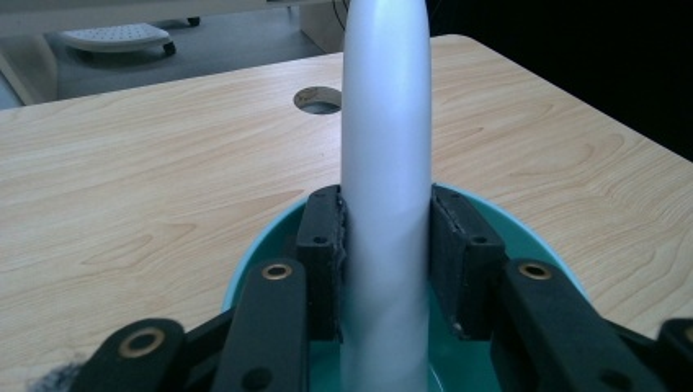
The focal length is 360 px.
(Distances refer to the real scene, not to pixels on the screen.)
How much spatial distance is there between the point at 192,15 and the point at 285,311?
1.345m

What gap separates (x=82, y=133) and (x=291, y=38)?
5.654 ft

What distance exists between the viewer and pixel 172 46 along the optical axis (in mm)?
1623

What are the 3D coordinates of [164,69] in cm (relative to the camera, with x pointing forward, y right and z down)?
(152.5, -78.9, -55.0)

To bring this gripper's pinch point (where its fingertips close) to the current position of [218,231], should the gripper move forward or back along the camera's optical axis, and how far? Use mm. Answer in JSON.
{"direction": "forward", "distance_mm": 104}

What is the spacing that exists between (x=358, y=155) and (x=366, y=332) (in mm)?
45

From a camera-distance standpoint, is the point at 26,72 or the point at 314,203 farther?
the point at 26,72

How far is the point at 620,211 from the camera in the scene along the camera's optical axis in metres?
0.252

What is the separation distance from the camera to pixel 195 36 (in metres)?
1.773

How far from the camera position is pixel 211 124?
0.292m

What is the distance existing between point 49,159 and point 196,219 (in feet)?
0.424

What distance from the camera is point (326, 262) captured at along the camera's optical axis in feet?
0.242

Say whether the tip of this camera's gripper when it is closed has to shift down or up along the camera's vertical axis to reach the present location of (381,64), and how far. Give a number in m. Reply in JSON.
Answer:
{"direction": "up", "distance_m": 0.040}

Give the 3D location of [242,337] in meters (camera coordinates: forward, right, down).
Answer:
(0.055, -0.016, 0.022)

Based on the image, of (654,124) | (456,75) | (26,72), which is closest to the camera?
(456,75)

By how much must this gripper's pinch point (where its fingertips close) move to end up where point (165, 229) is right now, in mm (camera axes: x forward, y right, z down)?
(103, -120, 13)

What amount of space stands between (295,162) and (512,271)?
213mm

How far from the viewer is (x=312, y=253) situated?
74 mm

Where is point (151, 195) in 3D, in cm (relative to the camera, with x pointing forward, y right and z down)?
(23.4, -13.0, -0.1)

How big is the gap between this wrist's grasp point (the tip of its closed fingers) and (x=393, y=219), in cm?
2.5

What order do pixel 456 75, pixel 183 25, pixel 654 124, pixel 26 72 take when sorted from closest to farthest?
pixel 456 75 < pixel 654 124 < pixel 26 72 < pixel 183 25

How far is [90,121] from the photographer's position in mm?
285

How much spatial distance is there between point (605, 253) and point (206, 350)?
0.814 feet

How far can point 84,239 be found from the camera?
0.208 meters

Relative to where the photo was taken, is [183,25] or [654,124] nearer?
[654,124]

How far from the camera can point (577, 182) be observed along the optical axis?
0.272 meters
